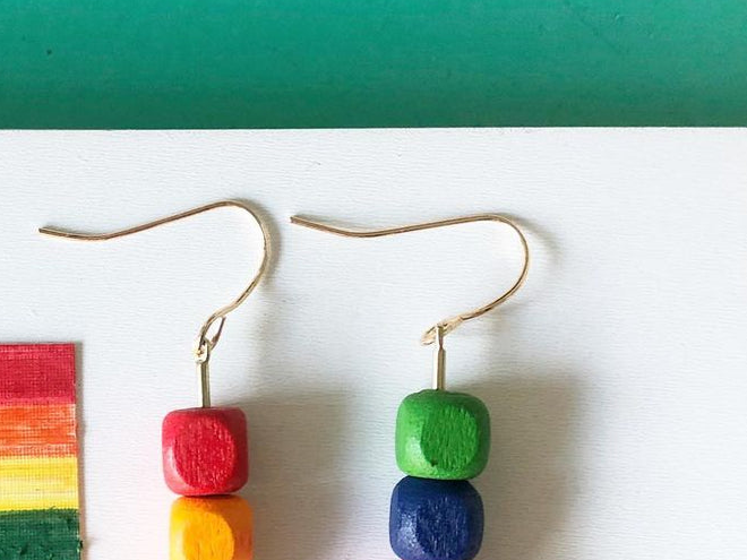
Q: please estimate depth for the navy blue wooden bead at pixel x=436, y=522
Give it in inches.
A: About 6 in from the camera.
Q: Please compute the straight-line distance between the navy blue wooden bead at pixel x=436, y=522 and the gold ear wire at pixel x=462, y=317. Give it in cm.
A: Estimated: 2 cm.
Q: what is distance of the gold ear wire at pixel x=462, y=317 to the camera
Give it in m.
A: Around 0.17 m.
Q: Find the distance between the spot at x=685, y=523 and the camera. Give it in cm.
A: It's roughly 17 cm from the lens.
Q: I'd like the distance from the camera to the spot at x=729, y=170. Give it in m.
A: That's 0.17 m.
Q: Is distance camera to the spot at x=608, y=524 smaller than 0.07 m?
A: no
